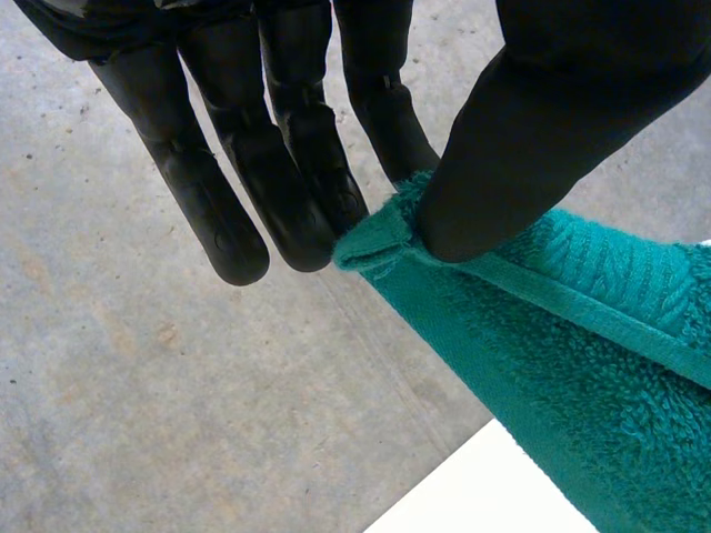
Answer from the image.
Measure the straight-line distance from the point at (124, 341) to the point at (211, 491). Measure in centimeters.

24.9 cm

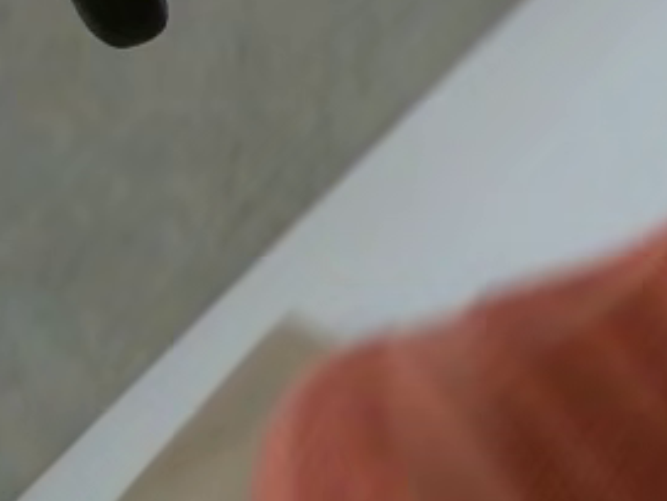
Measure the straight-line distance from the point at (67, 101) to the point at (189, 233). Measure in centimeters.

10.7 cm

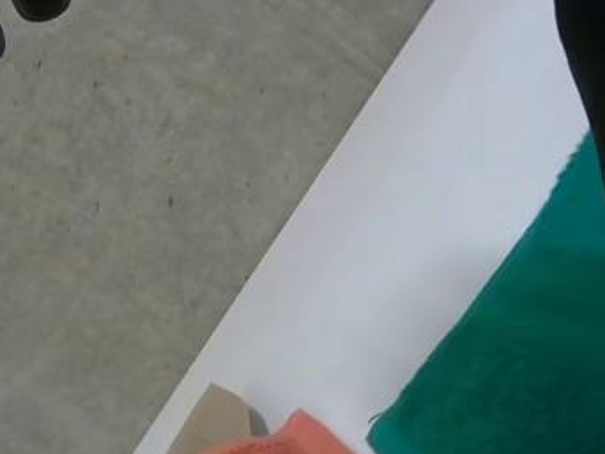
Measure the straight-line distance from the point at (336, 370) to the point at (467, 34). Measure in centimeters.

27.4 cm

